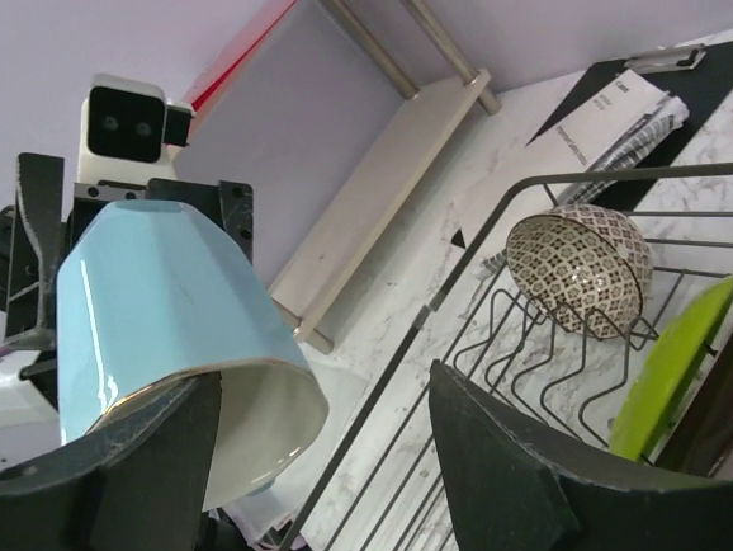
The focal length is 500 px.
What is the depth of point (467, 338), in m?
0.547
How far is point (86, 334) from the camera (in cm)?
14.4
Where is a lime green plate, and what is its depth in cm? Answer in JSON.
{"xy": [642, 422], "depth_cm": 24.1}
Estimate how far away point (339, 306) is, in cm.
79.5
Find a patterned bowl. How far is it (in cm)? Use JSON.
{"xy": [580, 259], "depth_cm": 39.4}
